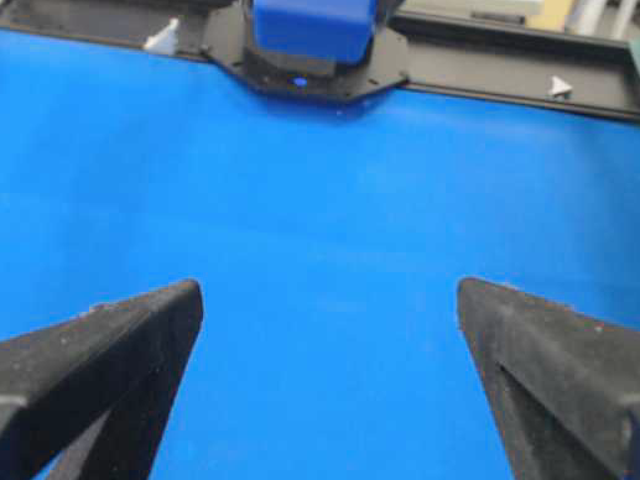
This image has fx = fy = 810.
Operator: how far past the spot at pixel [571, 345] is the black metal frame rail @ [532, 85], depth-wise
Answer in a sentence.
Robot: The additional distance from the camera to the black metal frame rail @ [532, 85], beyond the spot at pixel [571, 345], is 70.0 cm.
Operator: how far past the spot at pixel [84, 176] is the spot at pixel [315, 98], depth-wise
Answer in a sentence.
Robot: The additional distance from the camera to the spot at pixel [315, 98], beyond the spot at pixel [84, 176], is 11.4 cm.
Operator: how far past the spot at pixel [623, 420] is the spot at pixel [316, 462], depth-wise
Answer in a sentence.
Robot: The additional distance from the camera to the spot at pixel [316, 462], beyond the spot at pixel [623, 420], is 35.4 cm.
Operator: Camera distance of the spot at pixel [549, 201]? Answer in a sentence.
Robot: In this image, the depth of the spot at pixel [549, 201] is roughly 66.9 cm.
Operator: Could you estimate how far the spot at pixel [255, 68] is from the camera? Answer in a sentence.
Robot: The spot at pixel [255, 68] appears at a camera distance of 74.1 cm.
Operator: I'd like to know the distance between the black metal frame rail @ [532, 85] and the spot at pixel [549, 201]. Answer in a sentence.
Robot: The distance separating the black metal frame rail @ [532, 85] and the spot at pixel [549, 201] is roughly 18.8 cm.
